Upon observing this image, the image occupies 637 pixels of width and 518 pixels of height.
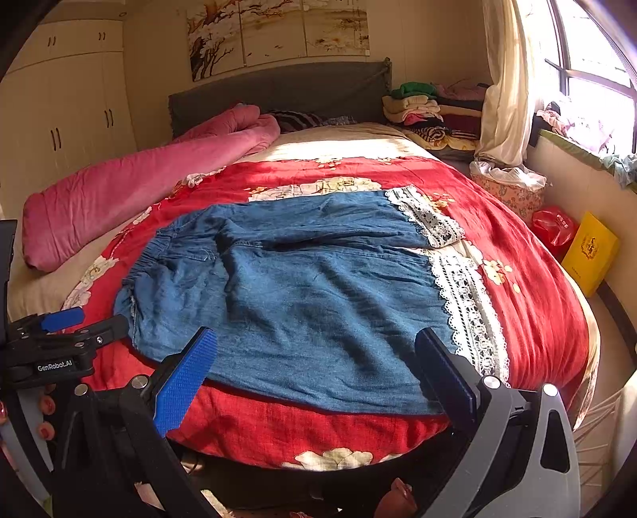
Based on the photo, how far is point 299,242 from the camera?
1.073 ft

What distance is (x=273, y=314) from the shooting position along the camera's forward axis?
0.795ft

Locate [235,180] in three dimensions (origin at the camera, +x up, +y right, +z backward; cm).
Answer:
(22.9, -22.7, -63.6)

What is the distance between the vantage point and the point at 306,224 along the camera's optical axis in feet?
1.290

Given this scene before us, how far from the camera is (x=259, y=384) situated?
0.620ft

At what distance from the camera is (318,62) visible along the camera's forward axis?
1671mm

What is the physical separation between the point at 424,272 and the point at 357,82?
2.118 metres

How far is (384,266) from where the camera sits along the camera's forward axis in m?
0.287

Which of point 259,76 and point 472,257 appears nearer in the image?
point 472,257

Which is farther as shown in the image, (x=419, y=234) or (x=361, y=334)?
(x=419, y=234)

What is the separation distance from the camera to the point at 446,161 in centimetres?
142.9

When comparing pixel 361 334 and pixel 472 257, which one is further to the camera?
pixel 472 257

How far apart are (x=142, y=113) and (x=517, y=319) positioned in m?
3.358

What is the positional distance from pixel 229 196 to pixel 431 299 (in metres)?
0.481

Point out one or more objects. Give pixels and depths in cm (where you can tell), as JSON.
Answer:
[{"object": "rolled pink quilt", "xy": [139, 187], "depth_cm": 59.7}, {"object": "yellow box", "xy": [589, 250]}]

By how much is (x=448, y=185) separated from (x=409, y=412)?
0.506 meters

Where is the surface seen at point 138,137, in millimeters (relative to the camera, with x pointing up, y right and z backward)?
(1503, -2150, -2081)

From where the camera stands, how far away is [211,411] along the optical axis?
0.185 m
